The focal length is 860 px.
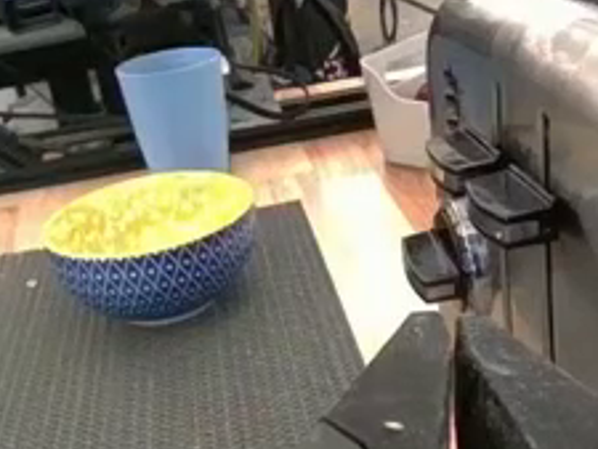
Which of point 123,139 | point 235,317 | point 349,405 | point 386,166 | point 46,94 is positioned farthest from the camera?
point 46,94

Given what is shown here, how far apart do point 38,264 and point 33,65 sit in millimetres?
638

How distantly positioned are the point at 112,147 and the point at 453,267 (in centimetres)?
47.3

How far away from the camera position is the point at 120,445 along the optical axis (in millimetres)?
398

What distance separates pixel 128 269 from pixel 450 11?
22.7 cm

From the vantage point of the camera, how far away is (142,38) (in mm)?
697

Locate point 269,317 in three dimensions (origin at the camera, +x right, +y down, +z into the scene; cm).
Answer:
(-1.5, 5.2, 48.6)

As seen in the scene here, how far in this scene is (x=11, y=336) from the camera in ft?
1.672

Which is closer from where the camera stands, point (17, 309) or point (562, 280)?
point (562, 280)

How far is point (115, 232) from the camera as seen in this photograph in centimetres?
49.9

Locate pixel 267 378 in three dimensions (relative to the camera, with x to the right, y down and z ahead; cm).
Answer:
(-1.5, 7.6, 43.0)

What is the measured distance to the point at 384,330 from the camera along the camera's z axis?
452 mm

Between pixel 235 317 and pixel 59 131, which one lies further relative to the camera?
pixel 59 131

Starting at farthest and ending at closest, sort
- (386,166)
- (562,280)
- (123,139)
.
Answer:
(123,139) → (386,166) → (562,280)

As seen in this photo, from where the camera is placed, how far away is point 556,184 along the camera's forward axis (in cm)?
25.1

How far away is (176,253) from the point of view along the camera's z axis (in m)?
0.470

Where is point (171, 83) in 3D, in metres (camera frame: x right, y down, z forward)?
(-0.092, -0.103, 0.640)

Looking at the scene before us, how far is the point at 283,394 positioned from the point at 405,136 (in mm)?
303

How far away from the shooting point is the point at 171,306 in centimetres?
49.2

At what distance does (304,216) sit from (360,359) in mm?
193

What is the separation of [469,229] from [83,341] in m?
0.242

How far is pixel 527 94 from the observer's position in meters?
0.262

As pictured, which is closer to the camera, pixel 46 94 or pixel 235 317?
pixel 235 317
